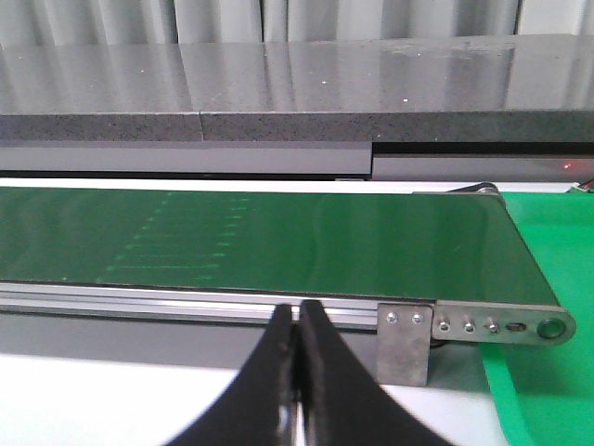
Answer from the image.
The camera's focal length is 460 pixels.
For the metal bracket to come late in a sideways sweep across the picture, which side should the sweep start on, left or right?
Left.
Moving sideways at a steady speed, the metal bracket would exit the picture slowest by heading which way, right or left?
Left.
